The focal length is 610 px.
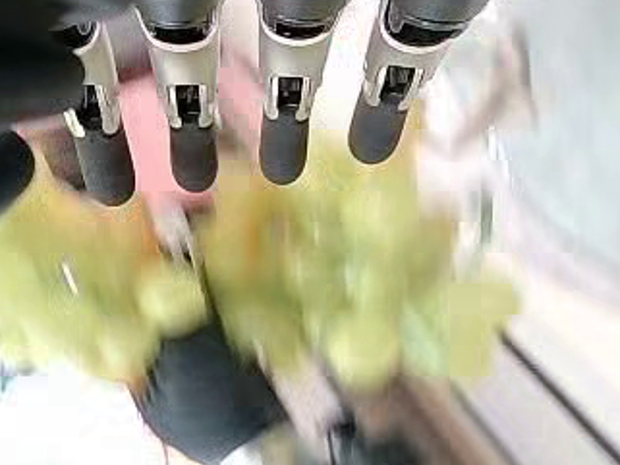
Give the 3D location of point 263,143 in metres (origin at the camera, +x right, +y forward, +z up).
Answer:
(-0.012, 0.161, 0.023)

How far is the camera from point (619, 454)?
4.561 feet

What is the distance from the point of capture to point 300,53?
0.136m

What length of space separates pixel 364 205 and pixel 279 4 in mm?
87

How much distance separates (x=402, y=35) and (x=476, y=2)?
1.8cm

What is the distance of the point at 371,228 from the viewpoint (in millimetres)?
192

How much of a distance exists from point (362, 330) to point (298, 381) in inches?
1.88

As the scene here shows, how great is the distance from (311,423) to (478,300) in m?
0.082

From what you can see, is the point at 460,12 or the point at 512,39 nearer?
the point at 460,12

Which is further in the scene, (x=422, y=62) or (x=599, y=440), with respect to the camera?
(x=599, y=440)

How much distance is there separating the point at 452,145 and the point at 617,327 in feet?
2.438

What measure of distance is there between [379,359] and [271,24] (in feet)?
0.356

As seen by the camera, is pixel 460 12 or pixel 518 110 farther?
pixel 518 110

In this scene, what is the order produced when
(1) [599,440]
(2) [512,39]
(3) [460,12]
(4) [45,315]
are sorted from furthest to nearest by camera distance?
(1) [599,440] > (2) [512,39] > (4) [45,315] > (3) [460,12]

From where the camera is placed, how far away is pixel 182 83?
135mm

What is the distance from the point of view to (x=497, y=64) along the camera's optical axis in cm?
73.4

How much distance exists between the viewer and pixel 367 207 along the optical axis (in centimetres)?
19.4

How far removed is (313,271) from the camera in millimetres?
203

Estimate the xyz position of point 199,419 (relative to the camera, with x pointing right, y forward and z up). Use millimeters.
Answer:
(-40, 216, -70)

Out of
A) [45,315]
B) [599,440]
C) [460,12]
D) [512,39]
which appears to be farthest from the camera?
[599,440]

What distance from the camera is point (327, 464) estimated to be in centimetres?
22.2

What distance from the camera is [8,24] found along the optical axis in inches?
2.38

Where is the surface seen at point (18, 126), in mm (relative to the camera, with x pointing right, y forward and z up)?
(-32, 66, 12)
